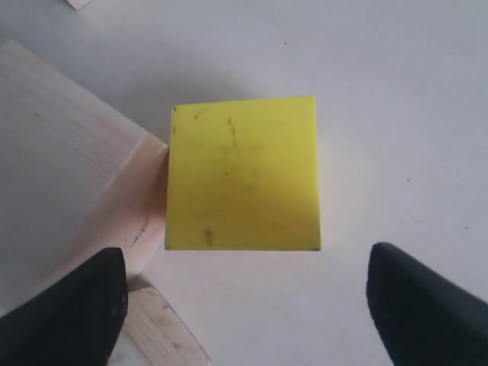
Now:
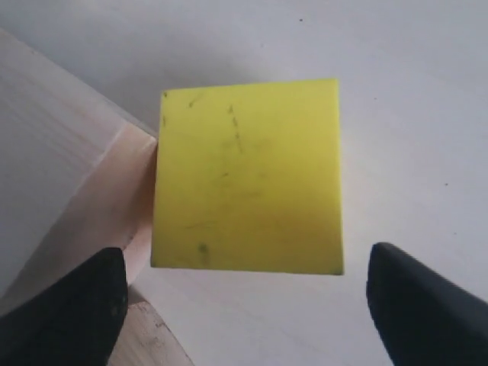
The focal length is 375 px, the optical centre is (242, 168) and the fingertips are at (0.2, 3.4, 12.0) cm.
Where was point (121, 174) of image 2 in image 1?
[140, 174]
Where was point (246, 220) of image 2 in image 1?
[244, 207]
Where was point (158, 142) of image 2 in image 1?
[170, 148]
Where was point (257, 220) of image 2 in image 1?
[252, 207]
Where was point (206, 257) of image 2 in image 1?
[210, 240]
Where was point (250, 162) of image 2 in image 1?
[246, 161]
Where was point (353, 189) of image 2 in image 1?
[330, 184]
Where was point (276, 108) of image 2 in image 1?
[266, 118]
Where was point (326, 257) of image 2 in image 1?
[307, 237]
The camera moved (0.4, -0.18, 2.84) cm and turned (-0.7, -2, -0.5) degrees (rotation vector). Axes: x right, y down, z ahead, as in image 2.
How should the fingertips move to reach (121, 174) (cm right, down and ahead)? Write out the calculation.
In image 1: (140, 174)
Lens distortion: small
With the camera's turn undone = (140, 174) rotated by (0.7, 2, 0.5) degrees = (154, 169)
Disparity in x = 154 - 121 = 33 px
Pixels from centre = 154 - 242 = -88 px
Depth = (focal length * move right - pixels from centre * move ahead) / disparity = (375 * 0.4 - (-88) * 2.84) / 33 = (150 - (-249.92)) / 33 = 399.92 / 33 = 12.1 cm
Right of the camera = (x - centre x) * depth / focal length = (121 - 242) * 12.1 / 375 = -3.9 cm
Down from the camera = (y - centre y) * depth / focal length = (174 - 168) * 12.1 / 375 = 0.2 cm
From the fingertips = (right, down, depth) - fingertips = (-3.9, 0.2, 12.1) - (0.2, 3.4, 12.0) = (-4.1, -3.2, 0.1) cm
Is that point where the fingertips would close? no
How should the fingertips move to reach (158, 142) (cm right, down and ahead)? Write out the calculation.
In image 1: (170, 148)
Lens distortion: small
With the camera's turn undone = (170, 148) rotated by (0.7, 2, 0.5) degrees = (184, 143)
Disparity in x = 184 - 158 = 26 px
Pixels from centre = 184 - 242 = -58 px
Depth = (focal length * move right - pixels from centre * move ahead) / disparity = (375 * 0.4 - (-58) * 2.84) / 26 = (150 - (-164.72)) / 26 = 314.72 / 26 = 12.1 cm
Right of the camera = (x - centre x) * depth / focal length = (158 - 242) * 12.1 / 375 = -2.7 cm
Down from the camera = (y - centre y) * depth / focal length = (142 - 168) * 12.1 / 375 = -0.8 cm
From the fingertips = (right, down, depth) - fingertips = (-2.7, -0.8, 12.1) - (0.2, 3.4, 12.0) = (-2.9, -4.2, 0.1) cm
Is that point where the fingertips would close? no
